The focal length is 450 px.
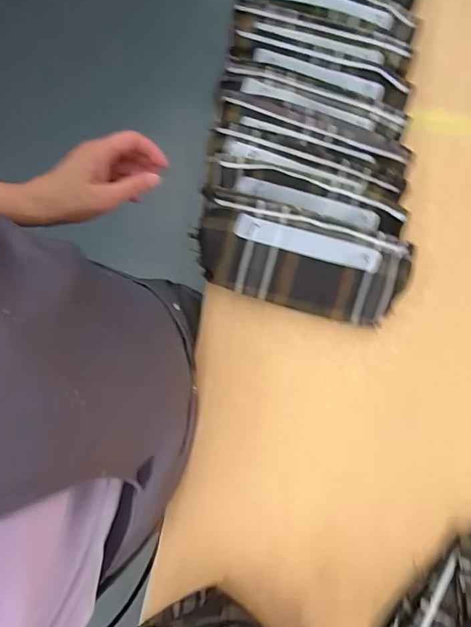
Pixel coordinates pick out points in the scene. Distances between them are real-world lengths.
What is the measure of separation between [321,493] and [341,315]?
198mm

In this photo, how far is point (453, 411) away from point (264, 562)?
26.8 centimetres

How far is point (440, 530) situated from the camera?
495mm

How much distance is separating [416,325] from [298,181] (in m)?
0.23

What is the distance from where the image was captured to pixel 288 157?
1.693 feet

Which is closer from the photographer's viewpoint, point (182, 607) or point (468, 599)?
point (468, 599)

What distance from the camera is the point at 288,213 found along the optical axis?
0.49m

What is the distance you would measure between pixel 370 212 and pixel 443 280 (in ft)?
0.44

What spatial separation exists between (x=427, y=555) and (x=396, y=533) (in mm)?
39

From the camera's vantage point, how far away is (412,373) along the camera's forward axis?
0.52 metres

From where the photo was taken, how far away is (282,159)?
513 mm

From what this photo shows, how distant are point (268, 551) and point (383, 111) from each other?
517mm

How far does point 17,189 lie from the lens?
426 millimetres

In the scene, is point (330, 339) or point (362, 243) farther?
point (330, 339)

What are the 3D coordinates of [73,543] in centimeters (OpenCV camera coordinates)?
(-8.2, 11.9, 27.1)

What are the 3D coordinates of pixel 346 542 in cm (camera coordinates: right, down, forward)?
(12.4, 24.3, 50.8)

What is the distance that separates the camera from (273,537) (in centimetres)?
52.8

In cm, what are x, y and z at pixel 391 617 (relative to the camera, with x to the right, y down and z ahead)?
(16.5, 31.0, 48.8)

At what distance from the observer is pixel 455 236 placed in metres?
0.54

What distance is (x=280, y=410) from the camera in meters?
0.54
